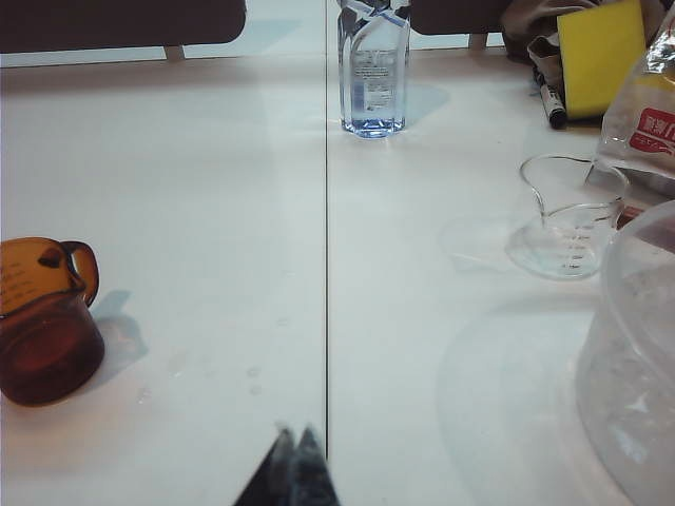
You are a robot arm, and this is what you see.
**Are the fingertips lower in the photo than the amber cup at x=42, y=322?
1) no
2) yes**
2

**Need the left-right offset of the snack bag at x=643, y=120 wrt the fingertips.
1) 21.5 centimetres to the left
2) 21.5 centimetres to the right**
2

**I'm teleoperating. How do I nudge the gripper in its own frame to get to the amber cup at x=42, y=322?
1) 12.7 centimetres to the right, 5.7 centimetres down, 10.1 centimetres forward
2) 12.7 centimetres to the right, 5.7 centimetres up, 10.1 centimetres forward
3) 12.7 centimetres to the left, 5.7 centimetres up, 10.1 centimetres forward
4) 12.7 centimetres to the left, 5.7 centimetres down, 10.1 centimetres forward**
4

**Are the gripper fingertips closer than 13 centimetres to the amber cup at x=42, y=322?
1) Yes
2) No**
2

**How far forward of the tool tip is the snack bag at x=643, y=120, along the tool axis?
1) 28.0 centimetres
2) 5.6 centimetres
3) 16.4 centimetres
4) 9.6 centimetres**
1

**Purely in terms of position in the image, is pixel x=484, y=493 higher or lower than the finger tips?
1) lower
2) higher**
1

